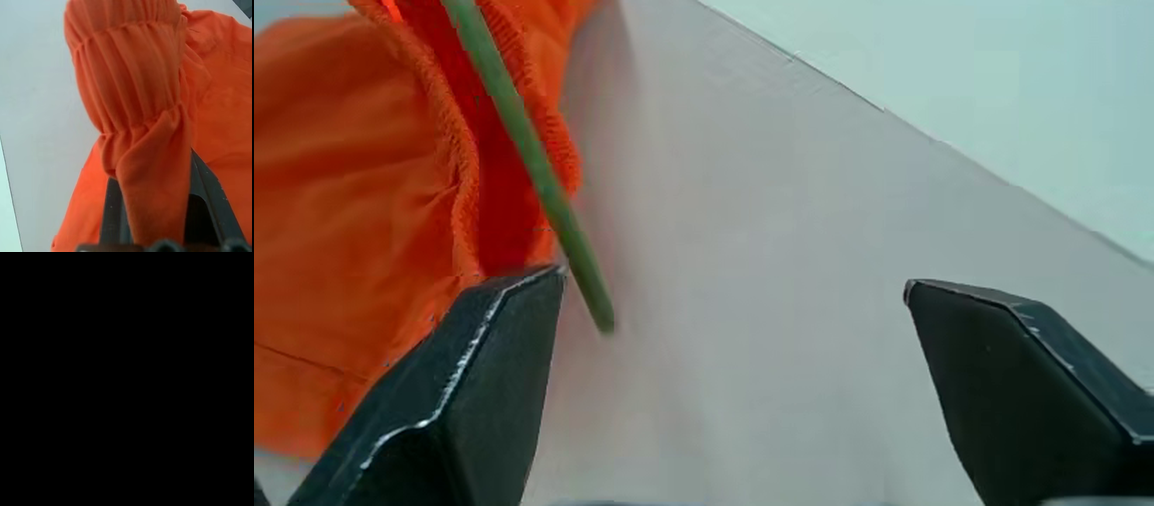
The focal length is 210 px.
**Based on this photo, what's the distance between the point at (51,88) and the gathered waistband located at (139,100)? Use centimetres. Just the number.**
27.0

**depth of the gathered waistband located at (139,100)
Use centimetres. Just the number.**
6.3

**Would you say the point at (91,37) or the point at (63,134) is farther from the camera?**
point at (63,134)

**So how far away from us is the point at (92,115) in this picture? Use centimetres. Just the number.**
6.8

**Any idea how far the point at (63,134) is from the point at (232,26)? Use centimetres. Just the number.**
22.7

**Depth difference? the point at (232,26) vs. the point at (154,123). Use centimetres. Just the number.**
12.7

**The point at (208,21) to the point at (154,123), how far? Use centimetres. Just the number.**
17.6

